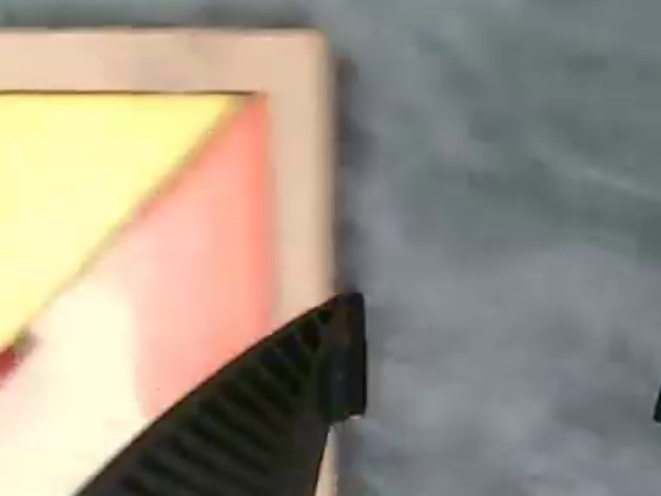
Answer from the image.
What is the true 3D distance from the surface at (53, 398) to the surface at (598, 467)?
Approximately 11.2 centimetres
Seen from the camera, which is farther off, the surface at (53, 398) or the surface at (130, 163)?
The surface at (53, 398)
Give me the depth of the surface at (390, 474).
Approximately 16.9 centimetres
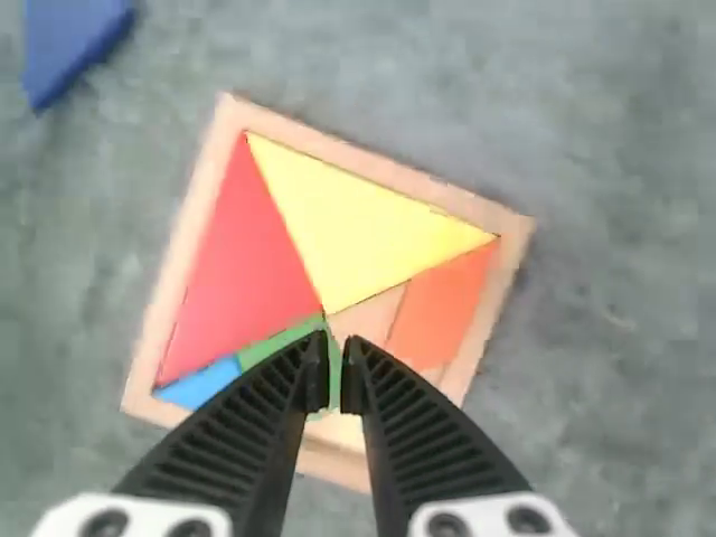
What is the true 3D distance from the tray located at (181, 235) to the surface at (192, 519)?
Approximately 12.6 centimetres
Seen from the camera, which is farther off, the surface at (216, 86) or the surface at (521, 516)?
The surface at (216, 86)
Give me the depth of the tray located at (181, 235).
Approximately 18.1 centimetres
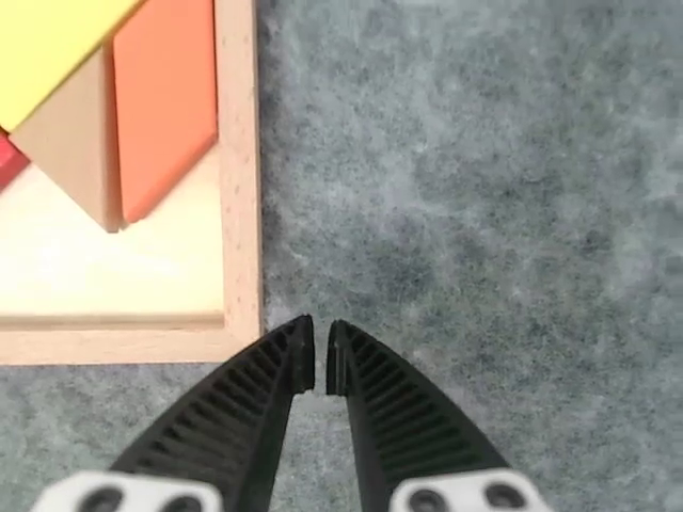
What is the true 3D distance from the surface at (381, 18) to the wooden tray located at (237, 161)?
Approximately 5.7 centimetres
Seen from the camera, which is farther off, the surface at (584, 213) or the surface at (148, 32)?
The surface at (584, 213)
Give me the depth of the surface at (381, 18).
Approximately 13.6 centimetres
